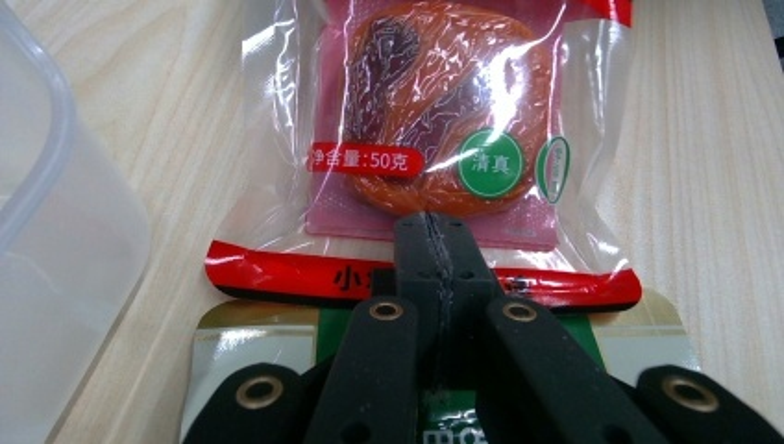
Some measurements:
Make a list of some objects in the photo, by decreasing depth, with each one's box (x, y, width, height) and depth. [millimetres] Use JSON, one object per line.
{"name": "vacuum-sealed snack package", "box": [205, 0, 437, 309], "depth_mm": 112}
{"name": "clear plastic container", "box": [0, 0, 150, 444], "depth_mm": 92}

